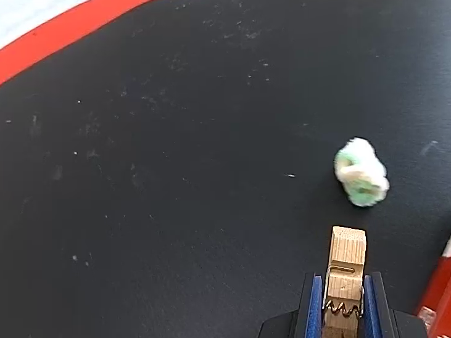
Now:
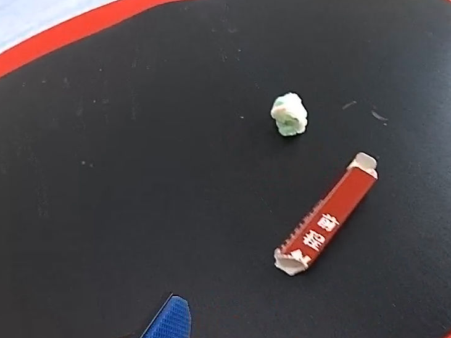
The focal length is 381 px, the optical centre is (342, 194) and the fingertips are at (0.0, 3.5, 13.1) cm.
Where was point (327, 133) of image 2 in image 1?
[412, 193]
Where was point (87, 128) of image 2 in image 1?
[74, 194]
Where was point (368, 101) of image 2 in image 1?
[449, 141]
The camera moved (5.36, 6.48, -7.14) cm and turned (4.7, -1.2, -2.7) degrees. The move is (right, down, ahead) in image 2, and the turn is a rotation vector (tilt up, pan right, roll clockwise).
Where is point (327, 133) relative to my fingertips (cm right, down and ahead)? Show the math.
In image 1: (412, 193)
Lens distortion: small
Corrected for the turn = (412, 193) rotated by (-4.7, 1.2, 2.7) degrees = (420, 228)
Parallax in y = 228 - 133 = 95 px
Pixels from centre = 228 - 194 = 34 px
Depth = (focal length * move down - pixels from centre * move ahead) / parallax = (381 * 6.48 - 34 * (-7.14)) / 95 = (2468.88 - (-242.76)) / 95 = 2711.64 / 95 = 28.5 cm
Right of the camera = (x - centre x) * depth / focal length = (327 - 342) * 28.5 / 381 = -1.1 cm
Down from the camera = (y - centre y) * depth / focal length = (133 - 194) * 28.5 / 381 = -4.6 cm
Offset = (right, down, depth) - fingertips = (-1.1, -4.6, 28.5) - (0.0, 3.5, 13.1) = (-1.1, -8.1, 15.4) cm
Between the fingers? no
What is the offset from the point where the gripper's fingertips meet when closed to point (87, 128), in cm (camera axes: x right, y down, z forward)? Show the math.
In image 1: (74, 194)
Lens distortion: too large to triangulate
Depth by eye: about 25.5 cm
Right of the camera: about -20.7 cm
Down from the camera: about -5.3 cm
Offset = (right, down, depth) - fingertips = (-20.7, -5.3, 25.5) - (0.0, 3.5, 13.1) = (-20.7, -8.8, 12.4) cm
Between the fingers? no
